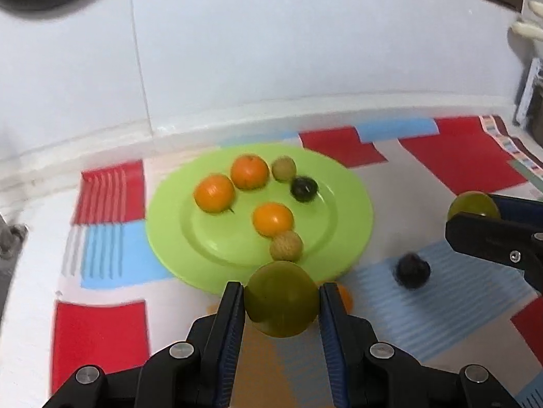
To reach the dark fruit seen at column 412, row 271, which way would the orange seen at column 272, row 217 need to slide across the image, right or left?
right
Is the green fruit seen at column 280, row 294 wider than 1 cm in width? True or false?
True
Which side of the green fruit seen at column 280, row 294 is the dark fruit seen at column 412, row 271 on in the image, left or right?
right
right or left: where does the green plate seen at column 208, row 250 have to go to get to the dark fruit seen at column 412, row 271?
right
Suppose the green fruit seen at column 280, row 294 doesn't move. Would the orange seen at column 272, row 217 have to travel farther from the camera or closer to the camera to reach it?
closer
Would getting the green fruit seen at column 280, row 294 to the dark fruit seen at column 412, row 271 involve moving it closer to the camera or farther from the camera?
farther
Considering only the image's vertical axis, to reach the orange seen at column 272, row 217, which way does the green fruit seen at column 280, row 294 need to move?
up
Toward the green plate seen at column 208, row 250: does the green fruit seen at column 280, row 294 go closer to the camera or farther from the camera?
farther
